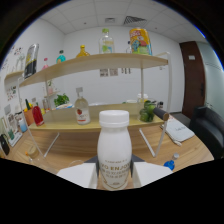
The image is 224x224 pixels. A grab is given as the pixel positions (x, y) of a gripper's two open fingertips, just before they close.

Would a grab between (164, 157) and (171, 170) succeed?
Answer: No

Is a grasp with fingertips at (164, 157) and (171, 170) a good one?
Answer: No

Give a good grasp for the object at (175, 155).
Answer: [[167, 156], [175, 168]]

